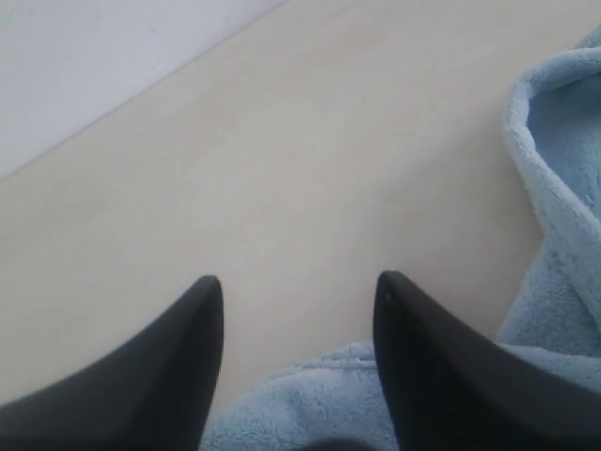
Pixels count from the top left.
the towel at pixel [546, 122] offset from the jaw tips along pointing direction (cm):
16.0
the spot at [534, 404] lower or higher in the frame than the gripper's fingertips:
lower
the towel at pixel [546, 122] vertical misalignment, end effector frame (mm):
23 up
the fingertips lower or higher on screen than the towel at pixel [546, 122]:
lower
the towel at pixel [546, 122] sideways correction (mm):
137 to the right
